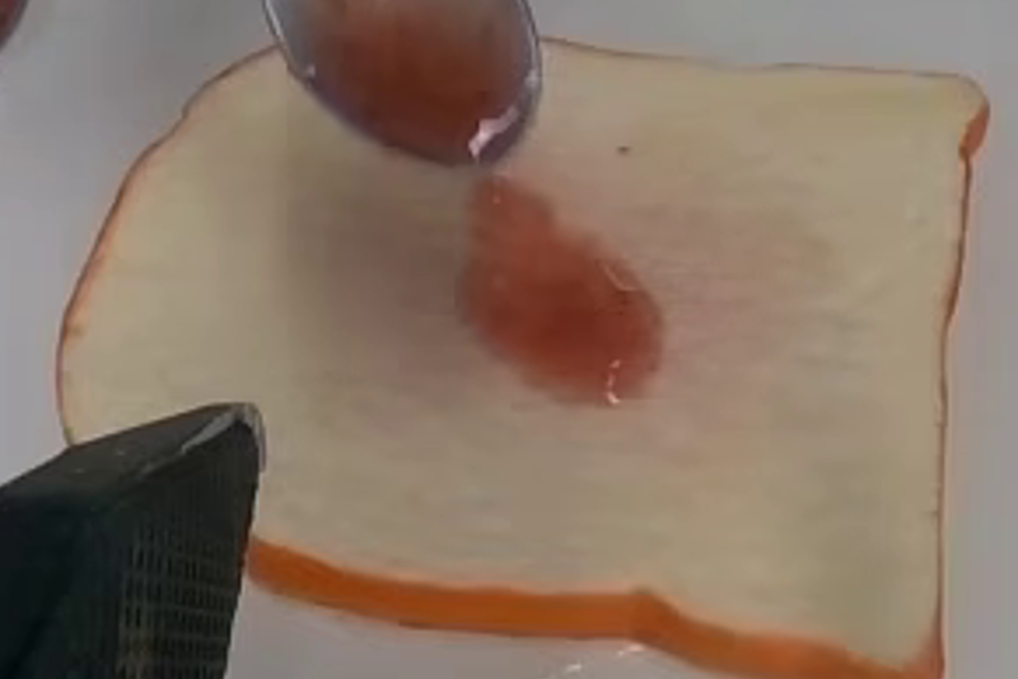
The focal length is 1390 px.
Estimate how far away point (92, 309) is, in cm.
20.8
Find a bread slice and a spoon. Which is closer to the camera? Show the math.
Bread slice: pixel (736, 516), depth: about 19.4 cm
Spoon: pixel (393, 1), depth: about 16.4 cm
Compare the depths: 16.4 < 19.4
Closer to the camera: spoon
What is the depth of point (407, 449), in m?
0.198
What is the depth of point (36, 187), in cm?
23.9
